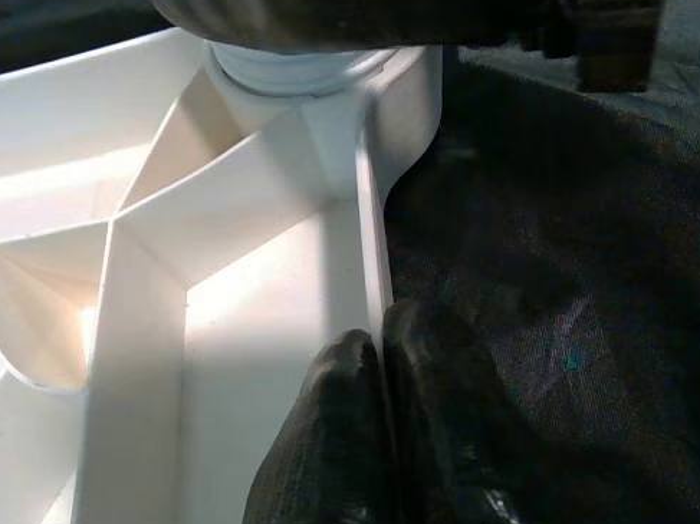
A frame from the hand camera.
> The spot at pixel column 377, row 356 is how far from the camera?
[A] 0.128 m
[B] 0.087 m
[B] 0.087 m
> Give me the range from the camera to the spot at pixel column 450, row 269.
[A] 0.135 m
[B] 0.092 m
[A] 0.135 m
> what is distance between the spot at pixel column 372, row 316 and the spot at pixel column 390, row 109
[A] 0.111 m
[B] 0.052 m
[B] 0.052 m
